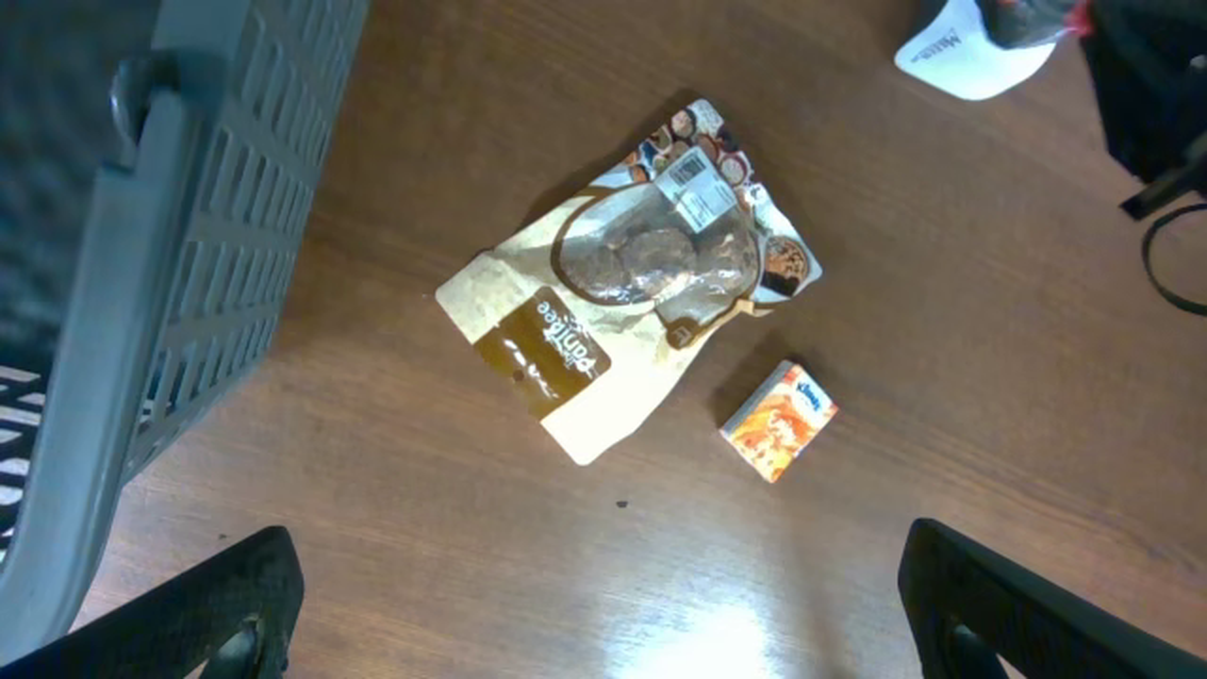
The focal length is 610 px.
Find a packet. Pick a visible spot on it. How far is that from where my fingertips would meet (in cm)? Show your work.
Where the fingertips would meet: pixel (600, 558), depth ≈ 9.5 cm
Packet: pixel (589, 308), depth ≈ 40.8 cm
Ahead = object depth − fingertip depth = 40.8 − 9.5 = 31.3 cm
Right of the fingertips ≈ -1.1 cm
Down from the fingertips ≈ -5.6 cm
Total distance = √(ahead² + right² + down²) = √(31.3² + (-1.1)² + (-5.6)²) = 31.8 cm
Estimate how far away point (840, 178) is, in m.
0.47
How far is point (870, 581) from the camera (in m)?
0.50
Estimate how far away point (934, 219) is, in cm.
48.5
